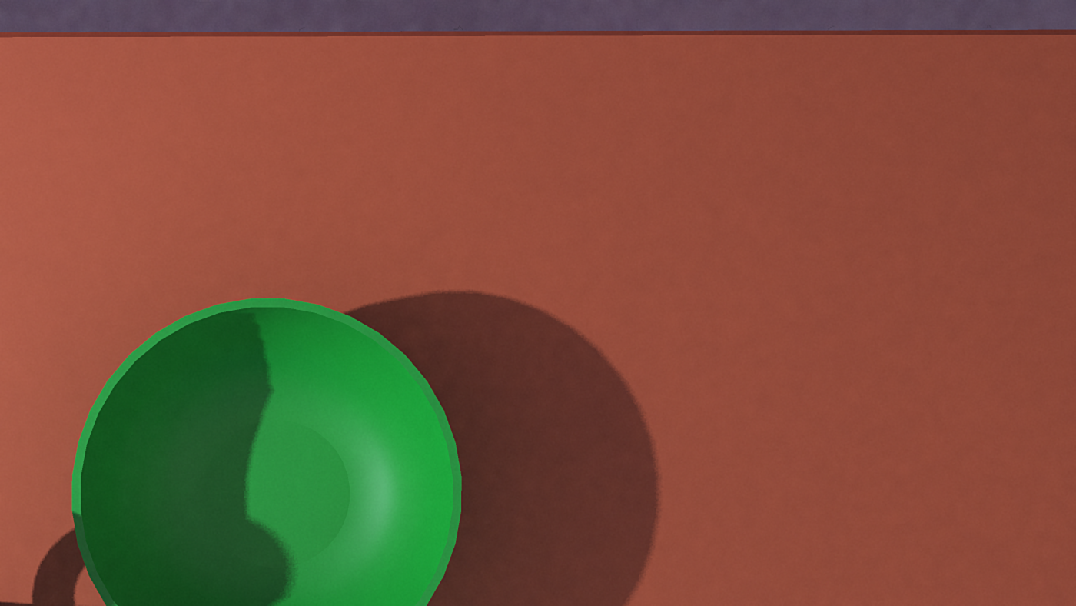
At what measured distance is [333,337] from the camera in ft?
4.341

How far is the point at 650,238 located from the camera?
4.442 feet

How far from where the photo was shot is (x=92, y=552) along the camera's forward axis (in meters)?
1.302

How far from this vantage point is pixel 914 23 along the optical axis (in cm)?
208.4

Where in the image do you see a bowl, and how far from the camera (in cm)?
(267, 466), 134.6 cm

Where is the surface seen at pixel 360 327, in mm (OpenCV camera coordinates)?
(-61, 8, 1303)

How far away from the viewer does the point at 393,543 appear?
1336 millimetres

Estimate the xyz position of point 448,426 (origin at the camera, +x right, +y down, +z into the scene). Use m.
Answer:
(-0.031, 0.042, 1.301)

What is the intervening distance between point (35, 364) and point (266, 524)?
0.329 feet

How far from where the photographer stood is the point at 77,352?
135.3 cm

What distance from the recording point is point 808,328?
1.352 meters

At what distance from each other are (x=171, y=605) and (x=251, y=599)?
0.098 ft

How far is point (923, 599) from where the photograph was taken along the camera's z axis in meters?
1.347

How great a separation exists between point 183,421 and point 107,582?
69mm

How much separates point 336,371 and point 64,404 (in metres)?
0.099
